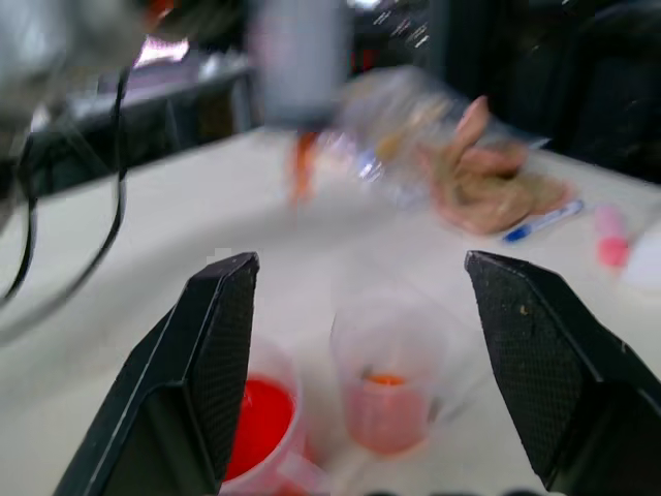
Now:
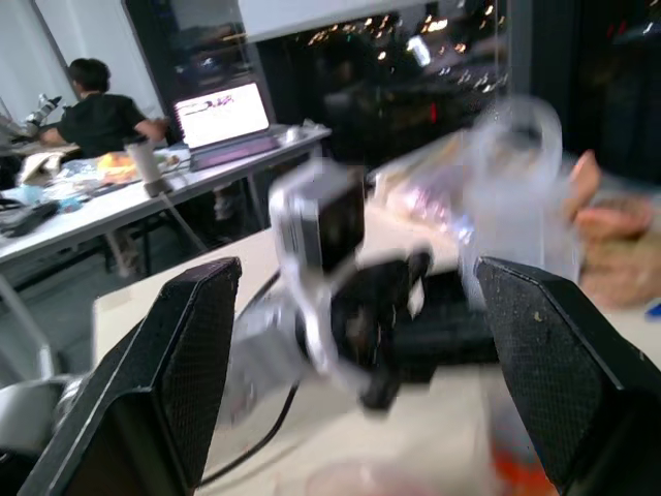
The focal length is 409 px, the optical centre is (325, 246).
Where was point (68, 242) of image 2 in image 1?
out of view
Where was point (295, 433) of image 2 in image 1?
hidden
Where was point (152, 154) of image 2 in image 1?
hidden
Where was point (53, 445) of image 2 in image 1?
on the gripper
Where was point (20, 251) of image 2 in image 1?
out of view
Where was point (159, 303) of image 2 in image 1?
on the gripper
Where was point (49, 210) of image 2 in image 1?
out of view
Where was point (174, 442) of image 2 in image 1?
on the gripper
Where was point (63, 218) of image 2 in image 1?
out of view
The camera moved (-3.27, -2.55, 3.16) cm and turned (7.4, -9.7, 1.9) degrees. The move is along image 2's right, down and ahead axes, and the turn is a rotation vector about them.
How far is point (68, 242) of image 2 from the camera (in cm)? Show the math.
In image 1: out of view, so can't triangulate
Estimated depth ~ 116.3 cm
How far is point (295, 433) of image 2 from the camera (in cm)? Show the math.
In image 1: hidden, so can't triangulate
Estimated depth ~ 36.5 cm
